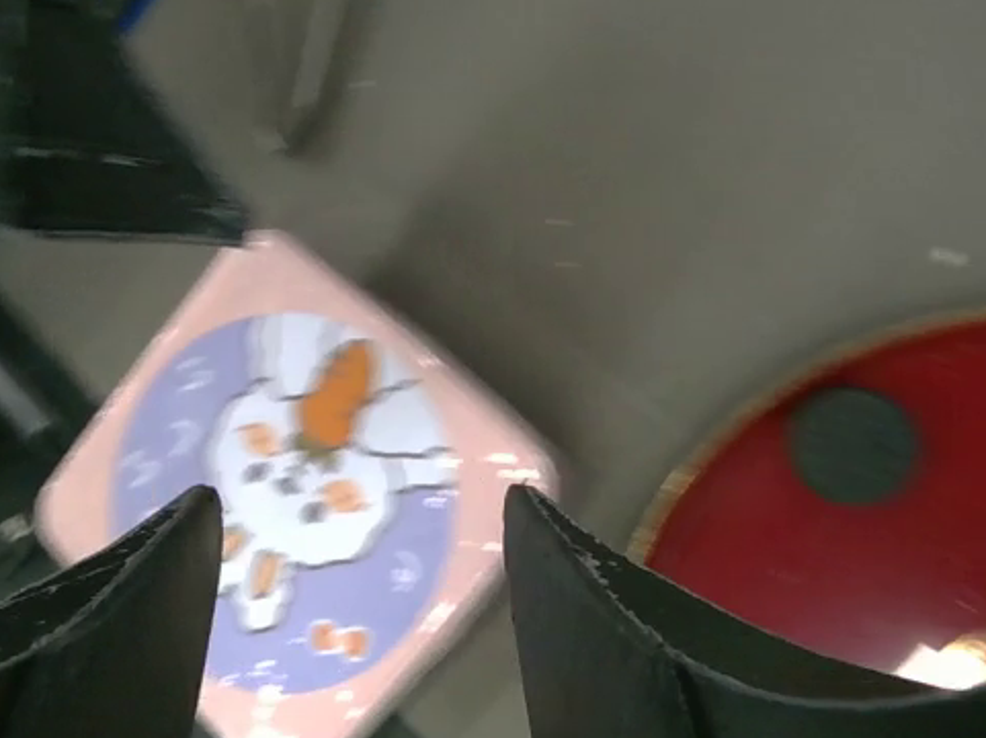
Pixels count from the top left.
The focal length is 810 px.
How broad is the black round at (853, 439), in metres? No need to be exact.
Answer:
0.05 metres
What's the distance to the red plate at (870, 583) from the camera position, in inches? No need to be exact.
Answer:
12 inches
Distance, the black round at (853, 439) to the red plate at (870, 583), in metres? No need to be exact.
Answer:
0.06 metres
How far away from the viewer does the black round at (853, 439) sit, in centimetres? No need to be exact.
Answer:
31 centimetres
